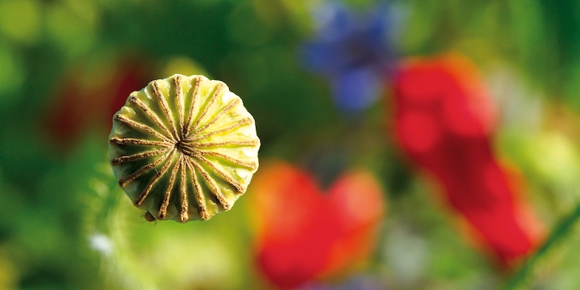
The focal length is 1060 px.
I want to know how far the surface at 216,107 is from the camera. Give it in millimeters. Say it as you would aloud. Ninety-one millimetres
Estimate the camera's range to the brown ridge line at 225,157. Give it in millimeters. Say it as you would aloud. Ninety millimetres
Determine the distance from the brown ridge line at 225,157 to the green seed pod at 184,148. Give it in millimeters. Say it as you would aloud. Four millimetres
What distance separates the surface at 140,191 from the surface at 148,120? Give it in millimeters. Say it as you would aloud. Six millimetres
